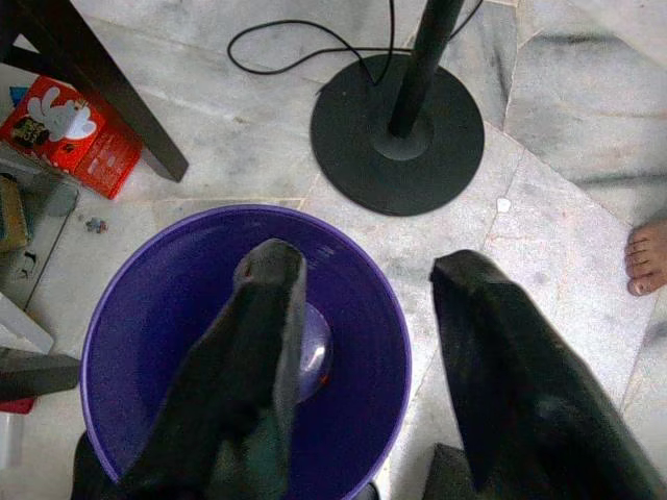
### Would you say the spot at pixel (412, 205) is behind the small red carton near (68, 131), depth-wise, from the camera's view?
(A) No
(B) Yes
B

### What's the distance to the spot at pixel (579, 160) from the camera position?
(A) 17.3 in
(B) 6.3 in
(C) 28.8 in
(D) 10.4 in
C

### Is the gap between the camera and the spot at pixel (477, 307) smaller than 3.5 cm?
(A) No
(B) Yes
A

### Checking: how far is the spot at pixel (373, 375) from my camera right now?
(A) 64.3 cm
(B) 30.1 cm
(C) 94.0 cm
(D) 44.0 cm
D

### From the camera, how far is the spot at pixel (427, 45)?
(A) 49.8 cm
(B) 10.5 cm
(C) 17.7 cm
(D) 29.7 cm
A

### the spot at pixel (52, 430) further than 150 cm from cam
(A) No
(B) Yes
A

